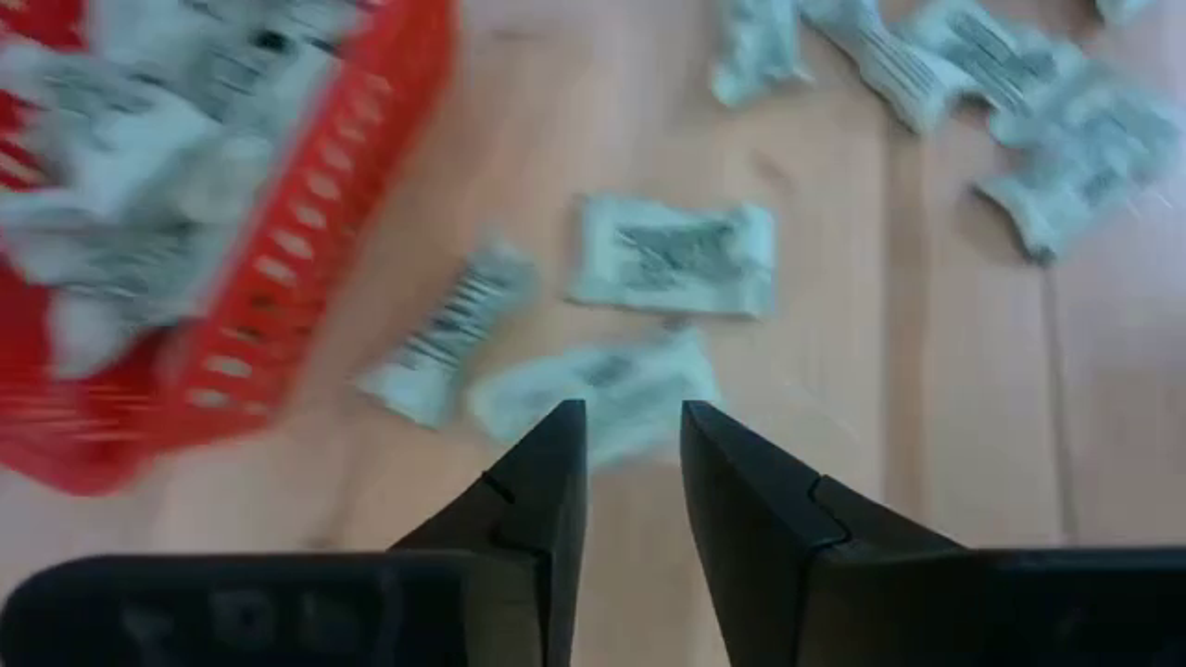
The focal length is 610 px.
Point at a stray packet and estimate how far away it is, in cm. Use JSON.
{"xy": [677, 260], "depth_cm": 16.2}
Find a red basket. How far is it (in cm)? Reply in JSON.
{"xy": [84, 428], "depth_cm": 11.2}
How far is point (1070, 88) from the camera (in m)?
0.173
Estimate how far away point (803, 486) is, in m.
0.074
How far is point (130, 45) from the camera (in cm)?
15.1
